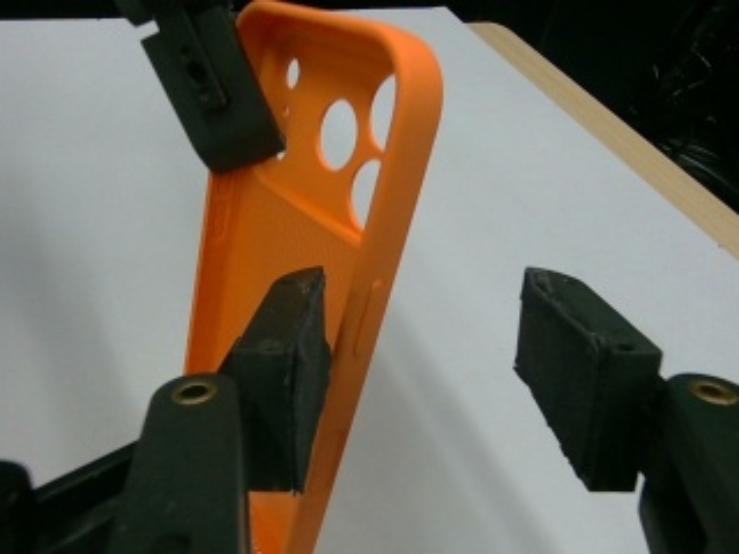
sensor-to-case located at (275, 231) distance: 14.6 centimeters
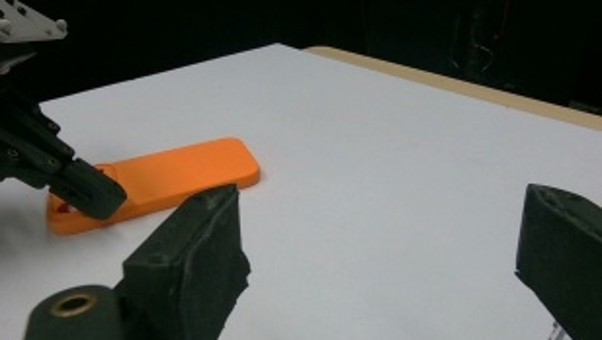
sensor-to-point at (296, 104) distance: 48.6 centimeters
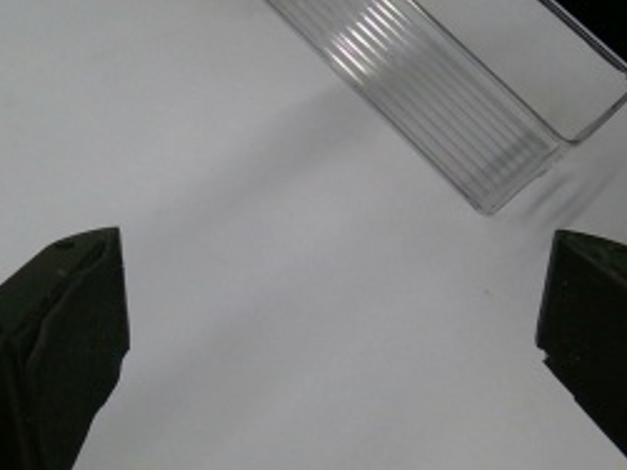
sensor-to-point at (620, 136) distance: 42.1 centimeters
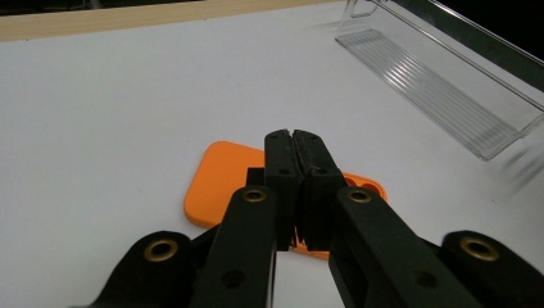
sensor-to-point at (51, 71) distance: 26.7 centimeters
